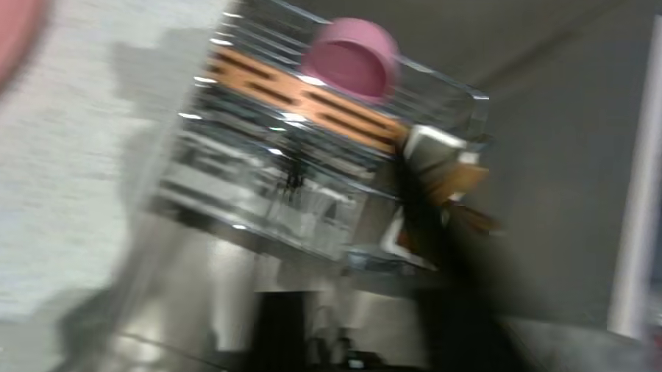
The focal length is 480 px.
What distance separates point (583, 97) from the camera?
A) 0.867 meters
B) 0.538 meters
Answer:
B) 0.538 meters
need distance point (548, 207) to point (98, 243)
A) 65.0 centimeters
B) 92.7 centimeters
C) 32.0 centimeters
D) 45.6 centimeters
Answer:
D) 45.6 centimeters
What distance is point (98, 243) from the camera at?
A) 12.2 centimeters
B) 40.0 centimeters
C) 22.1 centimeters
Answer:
C) 22.1 centimeters
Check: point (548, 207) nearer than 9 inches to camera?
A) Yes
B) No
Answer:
B) No
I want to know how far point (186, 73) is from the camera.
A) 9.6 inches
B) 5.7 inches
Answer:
A) 9.6 inches
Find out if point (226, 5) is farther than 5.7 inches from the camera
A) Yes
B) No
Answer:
A) Yes
